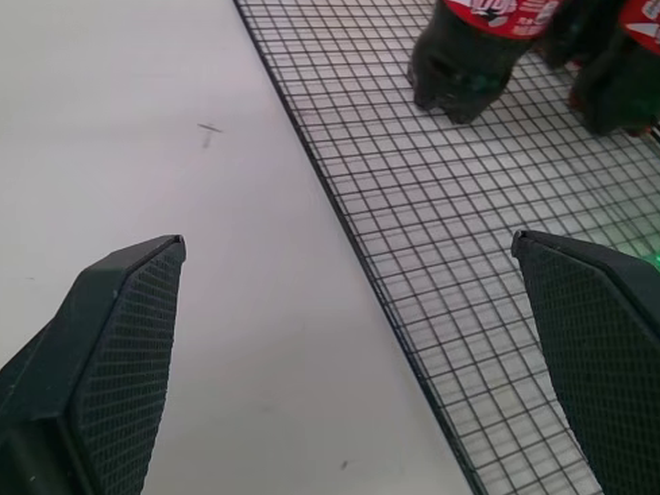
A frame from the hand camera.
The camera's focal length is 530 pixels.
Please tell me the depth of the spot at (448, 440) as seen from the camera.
21.9 centimetres
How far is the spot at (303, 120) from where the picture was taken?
29.8 centimetres
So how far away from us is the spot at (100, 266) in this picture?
8.1 centimetres
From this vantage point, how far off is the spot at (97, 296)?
7.3 centimetres
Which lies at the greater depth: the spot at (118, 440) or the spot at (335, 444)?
the spot at (335, 444)
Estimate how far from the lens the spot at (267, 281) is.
23.6 centimetres
